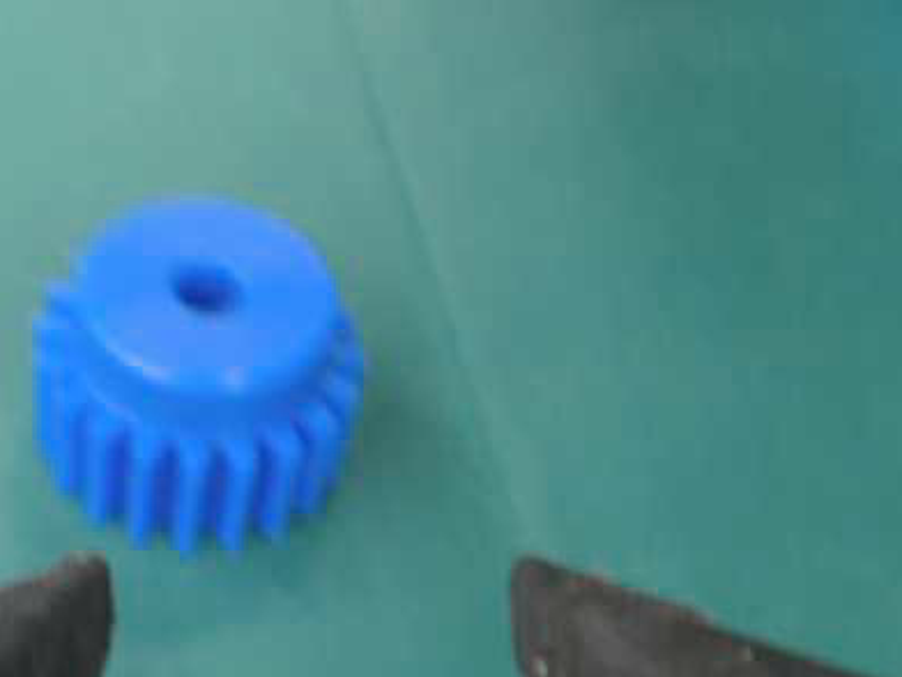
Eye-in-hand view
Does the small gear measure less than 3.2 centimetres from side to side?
no
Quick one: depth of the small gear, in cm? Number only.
27.3
